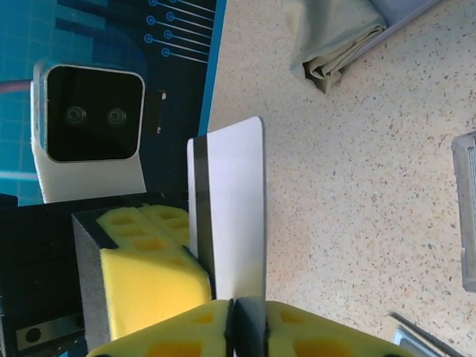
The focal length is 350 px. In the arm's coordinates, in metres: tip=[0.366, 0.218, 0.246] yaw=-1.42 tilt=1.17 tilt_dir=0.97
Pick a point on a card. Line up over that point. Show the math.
Card: at (235, 210)
Where the gripper would land: right of the picture
Error right in the picture ≈ 0.012 m, ignoring height (the point only appears left of the landing spot because of the viewpoint)
Error up in the picture ≈ 0.026 m
Picture right, in the arm's axes = (cos(yaw), sin(yaw)) = (cos(-1.42), sin(-1.42)) = (0.150, -0.989)
Picture up, in the arm's axes = (-sin(yaw), cos(yaw)) = (0.989, 0.150)
Move = error right * picture right + error up * picture up = 0.012 * (0.150, -0.989) + 0.026 * (0.989, 0.150) = (0.028, -0.008) m
Goal = tip + move = (0.366, 0.218) + (0.028, -0.008) = (0.394, 0.210) m
Distance to move = sqrt(0.028^2 + (-0.008)^2) = 0.029 m
Already lined up (within 0.02 m)? 0.029 >= 0.02, so no
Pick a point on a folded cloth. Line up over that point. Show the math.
Folded cloth: at (347, 22)
Where the gripper would land: right of the picture
Error right in the picture ≈ -0.140 m
Error up in the picture ≈ 0.264 m
Picture right, in the arm's axes = (cos(yaw), sin(yaw)) = (cos(-1.42), sin(-1.42)) = (0.150, -0.989)
Picture up, in the arm's axes = (-sin(yaw), cos(yaw)) = (0.989, 0.150)
Move = error right * picture right + error up * picture up = -0.140 * (0.150, -0.989) + 0.264 * (0.989, 0.150) = (0.240, 0.178) m
Goal = tip + move = (0.366, 0.218) + (0.240, 0.178) = (0.606, 0.396) m
Distance to move = sqrt(0.240^2 + 0.178^2) = 0.299 m
Already lined up (within 0.02 m)? 0.299 >= 0.02, so no
